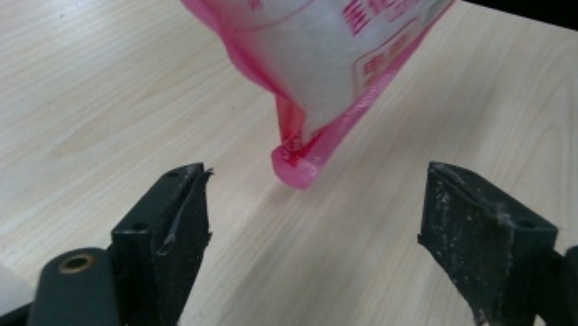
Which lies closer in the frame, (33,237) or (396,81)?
(33,237)

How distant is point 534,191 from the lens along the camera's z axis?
0.526 ft

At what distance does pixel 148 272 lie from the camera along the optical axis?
0.07 metres

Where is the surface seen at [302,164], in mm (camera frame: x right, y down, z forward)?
(5, 1, 138)

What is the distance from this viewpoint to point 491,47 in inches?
9.44

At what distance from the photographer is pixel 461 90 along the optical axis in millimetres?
209

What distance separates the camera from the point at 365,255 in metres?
0.14

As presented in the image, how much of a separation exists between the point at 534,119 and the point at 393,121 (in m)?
0.08

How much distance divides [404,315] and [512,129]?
0.12 m

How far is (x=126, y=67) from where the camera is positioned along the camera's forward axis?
0.21 m

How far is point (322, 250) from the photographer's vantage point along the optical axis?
139mm

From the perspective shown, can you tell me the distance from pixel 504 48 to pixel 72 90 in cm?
27.1

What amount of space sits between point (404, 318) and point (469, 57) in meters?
0.18

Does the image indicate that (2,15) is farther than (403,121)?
Yes

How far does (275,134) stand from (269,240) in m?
0.06

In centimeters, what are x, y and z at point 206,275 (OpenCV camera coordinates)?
(-3.0, 4.1, 13.1)

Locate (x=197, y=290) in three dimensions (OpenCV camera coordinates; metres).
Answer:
(-0.032, 0.045, 0.127)

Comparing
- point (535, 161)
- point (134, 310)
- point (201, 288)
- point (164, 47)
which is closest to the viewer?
point (134, 310)

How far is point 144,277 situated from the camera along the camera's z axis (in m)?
0.07

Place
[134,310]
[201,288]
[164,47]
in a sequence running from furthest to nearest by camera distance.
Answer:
[164,47] → [201,288] → [134,310]

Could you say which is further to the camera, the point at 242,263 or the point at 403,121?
the point at 403,121

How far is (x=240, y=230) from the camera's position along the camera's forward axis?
0.14m

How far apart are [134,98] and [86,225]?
0.262ft
